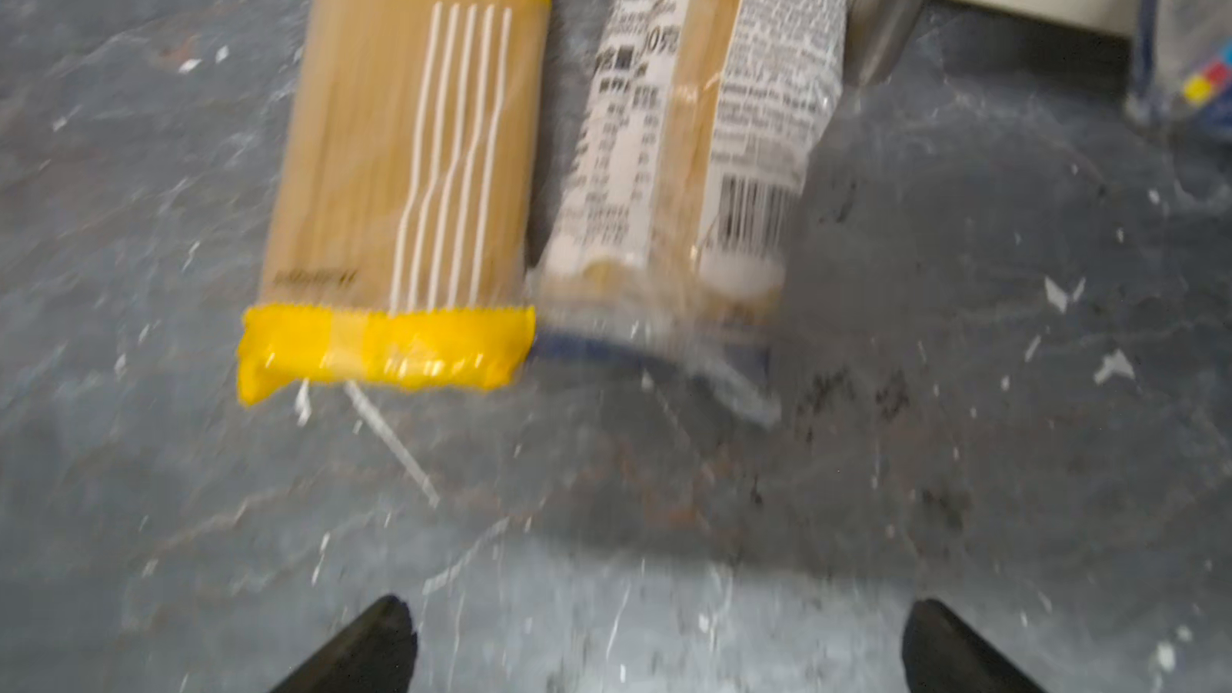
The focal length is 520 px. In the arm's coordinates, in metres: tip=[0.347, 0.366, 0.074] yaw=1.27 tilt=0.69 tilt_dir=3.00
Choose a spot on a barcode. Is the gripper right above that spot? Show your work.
Barcode: pixel (752, 201)
Going straight down, the gripper lands at: (682, 549)
Gap right in the picture ≈ 0.024 m
Gap up in the picture ≈ 0.089 m
Picture right, in the arm's axes = (cos(yaw), sin(yaw)) = (cos(1.27), sin(1.27)) = (0.296, 0.955)
Picture up, in the arm's axes = (-sin(yaw), cos(yaw)) = (-0.955, 0.296)
Move = gap right × picture right + gap up × picture up = 0.024 × (0.296, 0.955) + 0.089 × (-0.955, 0.296) = (-0.078, 0.049) m
New position = tip + move = (0.347, 0.366) + (-0.078, 0.049) = (0.269, 0.415) m
Length of the move = √((-0.078)² + 0.049²) = 0.092 m
Lined up (within 0.02 m)? 0.092 ≥ 0.02, so no
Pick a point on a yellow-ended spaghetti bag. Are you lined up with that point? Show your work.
Yellow-ended spaghetti bag: pixel (394, 265)
Going straight down, the gripper lands at: (682, 549)
Gap right in the picture ≈ -0.079 m
Gap up in the picture ≈ 0.077 m
Picture right, in the arm's axes = (cos(yaw), sin(yaw)) = (cos(1.27), sin(1.27)) = (0.296, 0.955)
Picture up, in the arm's axes = (-sin(yaw), cos(yaw)) = (-0.955, 0.296)
Move = gap right × picture right + gap up × picture up = -0.079 × (0.296, 0.955) + 0.077 × (-0.955, 0.296) = (-0.097, -0.053) m
New position = tip + move = (0.347, 0.366) + (-0.097, -0.053) = (0.250, 0.313) m
Length of the move = √((-0.097)² + (-0.053)²) = 0.111 m
Lined up (within 0.02 m)? 0.111 ≥ 0.02, so no
